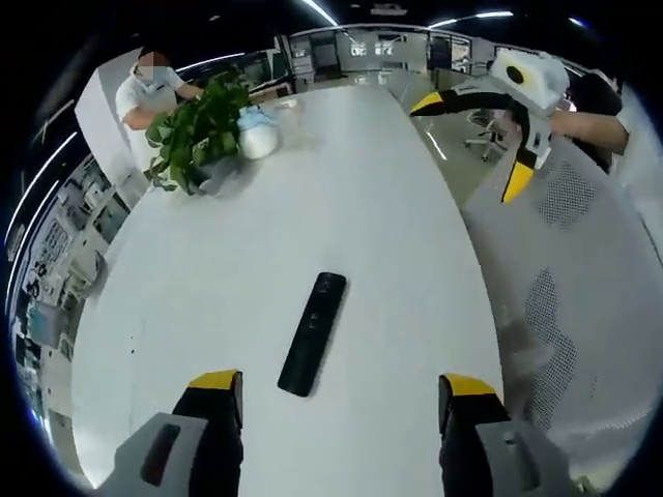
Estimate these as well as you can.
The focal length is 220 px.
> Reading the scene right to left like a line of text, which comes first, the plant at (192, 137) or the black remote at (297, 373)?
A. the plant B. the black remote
B
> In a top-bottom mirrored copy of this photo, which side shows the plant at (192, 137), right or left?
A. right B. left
B
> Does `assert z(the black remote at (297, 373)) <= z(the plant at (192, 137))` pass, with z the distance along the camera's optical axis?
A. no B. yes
B
